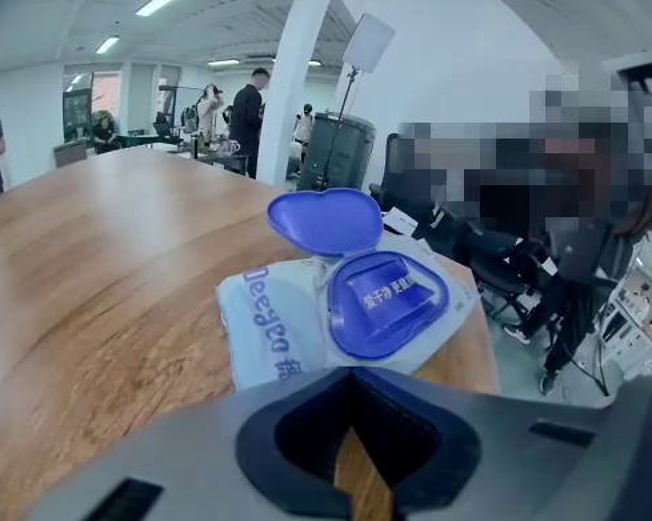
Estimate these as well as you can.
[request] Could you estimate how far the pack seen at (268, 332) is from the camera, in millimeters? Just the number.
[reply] 112
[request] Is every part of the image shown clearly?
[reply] No, an area on the right side is hidden by blocky pixelation.
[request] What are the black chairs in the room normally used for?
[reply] Sitting on
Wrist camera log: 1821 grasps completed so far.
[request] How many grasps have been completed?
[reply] 1821 grasps
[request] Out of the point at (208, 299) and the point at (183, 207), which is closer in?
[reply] point at (208, 299)
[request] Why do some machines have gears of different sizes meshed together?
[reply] Gears of different sizes let a machine trade turning speed for turning force, or the other way round.
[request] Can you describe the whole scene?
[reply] A soft pack with an open blue flip-top lid lies on a wooden table, with part of a gripper in front of it. Behind the table is a bright indoor workspace with office chairs, a white pillar and several people. Part of the right side is pixelated.
